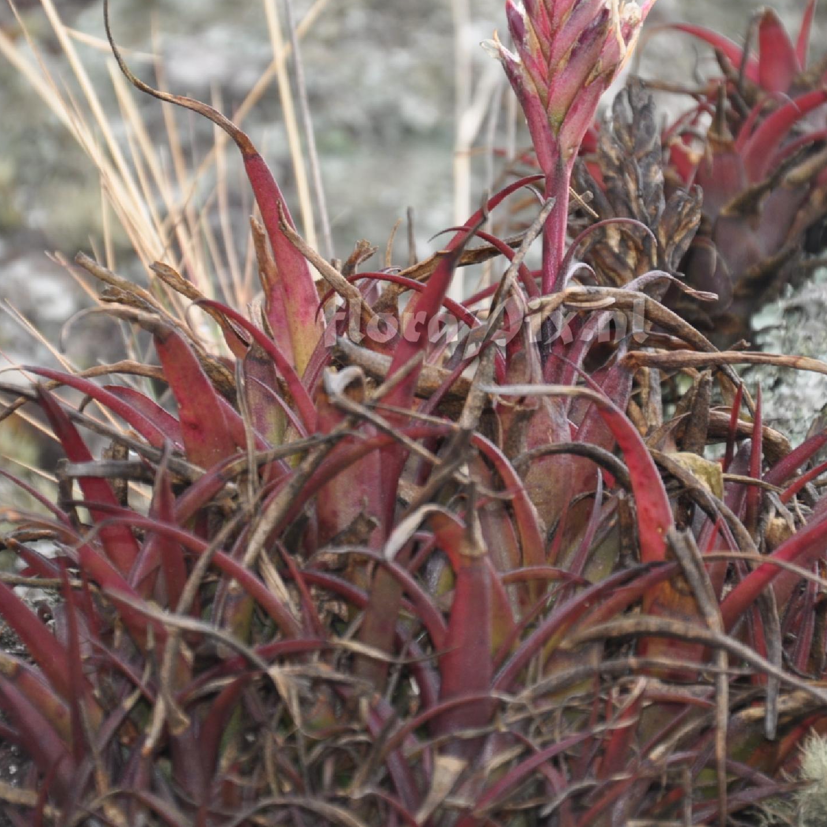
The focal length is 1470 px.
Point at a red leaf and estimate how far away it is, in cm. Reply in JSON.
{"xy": [90, 485], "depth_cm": 45.5}
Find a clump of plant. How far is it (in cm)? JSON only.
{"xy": [753, 161], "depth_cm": 63.0}
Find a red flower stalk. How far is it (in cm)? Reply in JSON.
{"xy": [566, 55], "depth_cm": 44.6}
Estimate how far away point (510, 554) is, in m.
0.44
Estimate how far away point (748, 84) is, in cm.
65.4
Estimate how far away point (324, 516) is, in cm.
44.6
